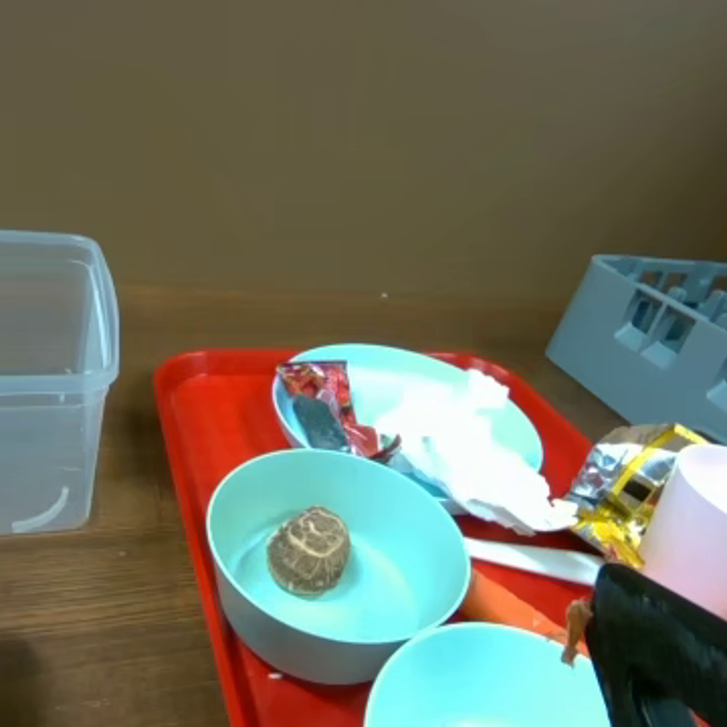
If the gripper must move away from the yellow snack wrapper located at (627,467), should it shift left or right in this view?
left
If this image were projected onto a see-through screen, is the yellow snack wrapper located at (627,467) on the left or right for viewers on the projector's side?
right
